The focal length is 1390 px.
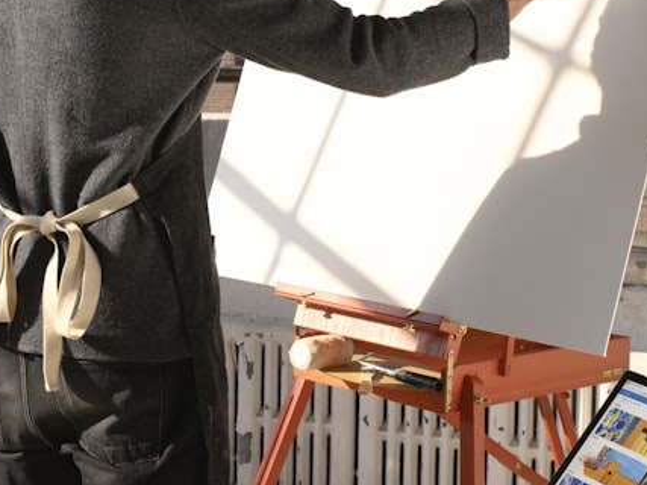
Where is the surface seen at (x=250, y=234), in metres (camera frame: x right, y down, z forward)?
(-0.13, -0.01, 2.43)

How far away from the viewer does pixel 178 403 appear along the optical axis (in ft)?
5.44

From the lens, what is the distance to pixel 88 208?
1.62 meters

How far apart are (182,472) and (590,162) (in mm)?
795

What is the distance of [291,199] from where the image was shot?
7.85 ft

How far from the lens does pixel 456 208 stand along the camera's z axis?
7.25ft

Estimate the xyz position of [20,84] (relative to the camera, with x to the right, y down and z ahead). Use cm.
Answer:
(-36, -19, 161)

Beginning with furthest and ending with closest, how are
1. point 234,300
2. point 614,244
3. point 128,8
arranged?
point 234,300 → point 614,244 → point 128,8

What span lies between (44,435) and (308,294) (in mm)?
722

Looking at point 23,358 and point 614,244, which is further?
point 614,244

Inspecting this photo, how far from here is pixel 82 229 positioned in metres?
1.63

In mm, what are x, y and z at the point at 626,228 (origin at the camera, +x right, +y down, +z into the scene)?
(420, -22, 2015)

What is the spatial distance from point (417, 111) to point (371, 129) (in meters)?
0.09

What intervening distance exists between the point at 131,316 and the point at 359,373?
0.69 metres

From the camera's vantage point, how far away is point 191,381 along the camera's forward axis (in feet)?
5.49

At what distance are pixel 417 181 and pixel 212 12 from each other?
31.2 inches

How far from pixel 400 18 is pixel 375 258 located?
66cm

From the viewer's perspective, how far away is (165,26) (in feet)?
5.10

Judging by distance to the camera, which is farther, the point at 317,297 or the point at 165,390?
the point at 317,297

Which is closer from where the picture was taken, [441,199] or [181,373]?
[181,373]

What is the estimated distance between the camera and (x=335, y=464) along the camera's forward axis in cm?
335

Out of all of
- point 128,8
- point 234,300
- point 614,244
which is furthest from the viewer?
point 234,300

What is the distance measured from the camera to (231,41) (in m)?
1.57
